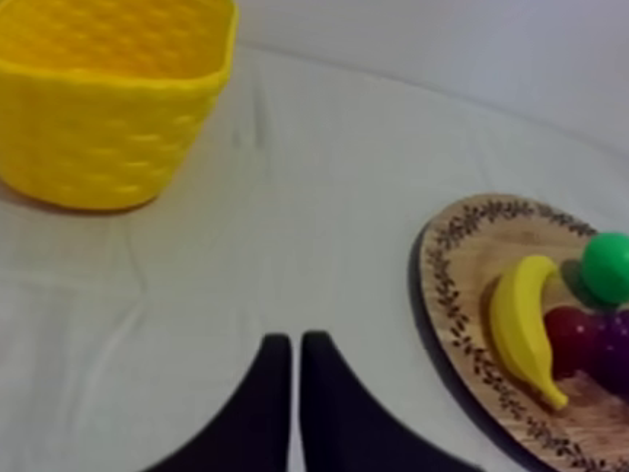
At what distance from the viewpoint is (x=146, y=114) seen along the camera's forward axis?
332mm

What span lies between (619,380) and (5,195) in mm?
501

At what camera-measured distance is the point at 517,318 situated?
1.252 feet

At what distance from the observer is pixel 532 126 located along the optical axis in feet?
2.460

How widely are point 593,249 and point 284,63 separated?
0.409 meters

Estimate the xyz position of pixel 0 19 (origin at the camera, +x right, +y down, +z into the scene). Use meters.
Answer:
(-0.242, -0.171, 0.365)

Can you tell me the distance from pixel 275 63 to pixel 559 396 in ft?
1.588

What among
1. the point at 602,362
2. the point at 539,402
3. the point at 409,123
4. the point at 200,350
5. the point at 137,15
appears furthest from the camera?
the point at 409,123

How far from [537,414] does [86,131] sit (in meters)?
0.354

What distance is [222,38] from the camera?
1.370 ft

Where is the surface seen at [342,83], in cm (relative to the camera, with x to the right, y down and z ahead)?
(3.5, -18.3, 66.0)

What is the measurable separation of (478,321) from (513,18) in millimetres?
453

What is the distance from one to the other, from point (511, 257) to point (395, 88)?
298 millimetres

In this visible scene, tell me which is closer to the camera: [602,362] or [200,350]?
[200,350]

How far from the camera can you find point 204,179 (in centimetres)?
45.9

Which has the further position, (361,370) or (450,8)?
(450,8)

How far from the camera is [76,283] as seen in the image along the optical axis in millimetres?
342

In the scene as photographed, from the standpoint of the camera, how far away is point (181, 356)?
0.326m

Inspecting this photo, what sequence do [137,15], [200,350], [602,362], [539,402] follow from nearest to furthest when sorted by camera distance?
1. [200,350]
2. [539,402]
3. [602,362]
4. [137,15]

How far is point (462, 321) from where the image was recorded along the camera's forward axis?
0.406m

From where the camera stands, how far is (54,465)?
0.817 feet

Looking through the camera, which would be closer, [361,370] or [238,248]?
[361,370]

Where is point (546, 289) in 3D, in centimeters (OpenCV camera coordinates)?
(20.9, 4.6, 47.6)
